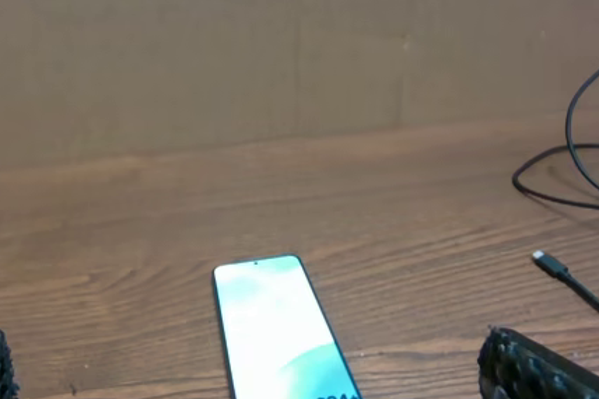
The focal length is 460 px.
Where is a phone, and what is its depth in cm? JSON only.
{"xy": [294, 391], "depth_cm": 27.5}
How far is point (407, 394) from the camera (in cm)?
27.8
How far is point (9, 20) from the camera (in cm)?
53.7
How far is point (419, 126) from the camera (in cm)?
64.9
